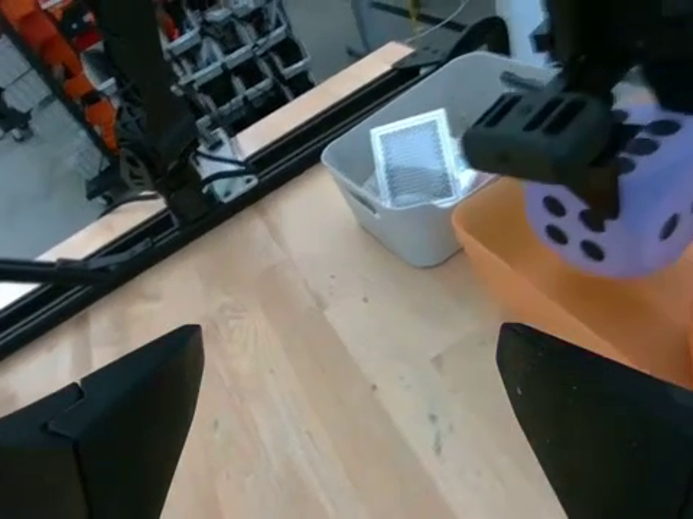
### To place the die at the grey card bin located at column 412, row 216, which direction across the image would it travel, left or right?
left

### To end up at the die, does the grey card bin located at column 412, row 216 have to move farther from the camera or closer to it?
closer

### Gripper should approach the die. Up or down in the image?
up

